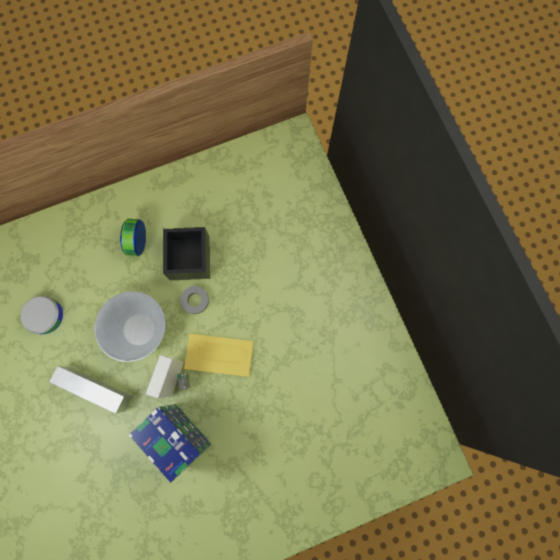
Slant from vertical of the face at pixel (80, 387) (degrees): 90
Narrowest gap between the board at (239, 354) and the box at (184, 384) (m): 0.009
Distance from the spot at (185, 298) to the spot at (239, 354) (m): 0.177
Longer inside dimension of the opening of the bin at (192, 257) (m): 0.087
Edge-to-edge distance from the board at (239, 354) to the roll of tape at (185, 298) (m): 0.046
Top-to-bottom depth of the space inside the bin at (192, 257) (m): 0.061
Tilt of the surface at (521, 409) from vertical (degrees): 0
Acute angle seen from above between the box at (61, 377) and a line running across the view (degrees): 24
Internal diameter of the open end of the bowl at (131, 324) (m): 0.147
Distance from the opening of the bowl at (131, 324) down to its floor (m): 0.069
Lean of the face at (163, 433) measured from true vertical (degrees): 90
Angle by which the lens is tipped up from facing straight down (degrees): 12
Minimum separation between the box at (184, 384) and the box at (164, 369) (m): 0.008
